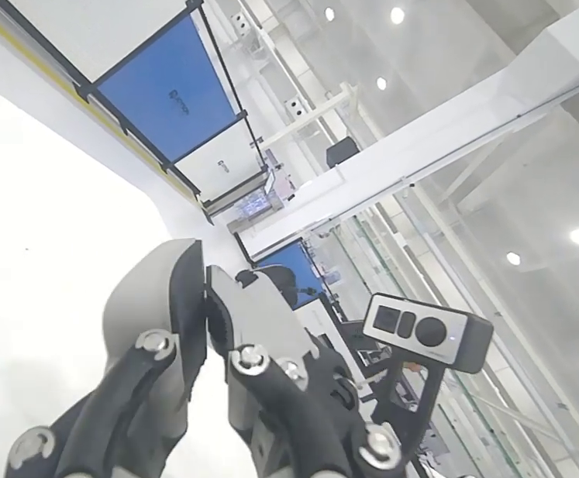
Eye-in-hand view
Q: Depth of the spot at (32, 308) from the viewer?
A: I'd estimate 24.8 cm.
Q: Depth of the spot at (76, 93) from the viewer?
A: I'd estimate 195.5 cm.
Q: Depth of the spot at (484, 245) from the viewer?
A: I'd estimate 448.0 cm.
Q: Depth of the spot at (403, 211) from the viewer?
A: I'd estimate 501.1 cm.
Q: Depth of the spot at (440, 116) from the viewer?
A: I'd estimate 298.1 cm.
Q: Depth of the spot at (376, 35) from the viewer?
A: I'd estimate 425.9 cm.
